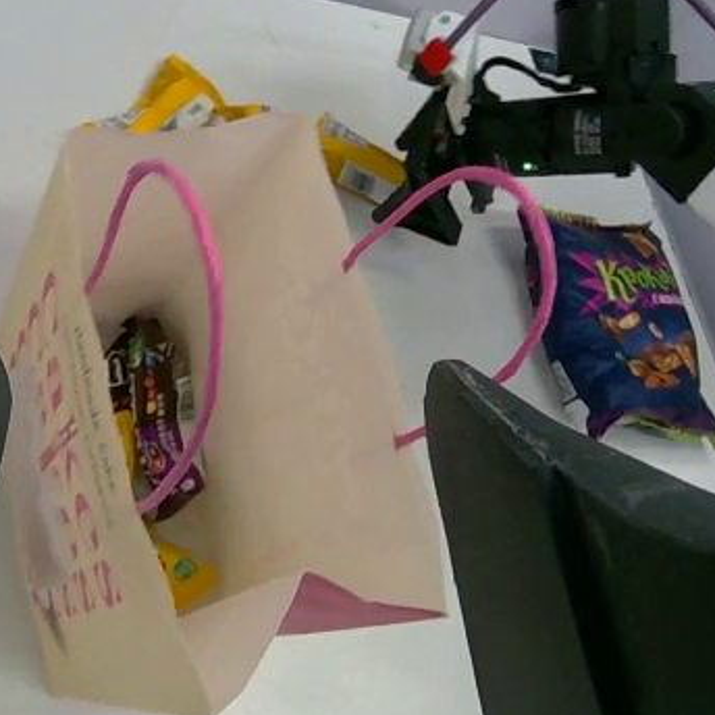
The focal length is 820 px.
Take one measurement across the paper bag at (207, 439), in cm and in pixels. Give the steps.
True span ≈ 19.4 cm
Edge pixels: (144, 135), (255, 666)
Span in the image = √((255 - 144)² + (666 - 135)²) = 542 px
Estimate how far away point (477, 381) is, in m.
0.128
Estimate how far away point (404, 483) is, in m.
0.308
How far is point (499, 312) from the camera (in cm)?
72.5
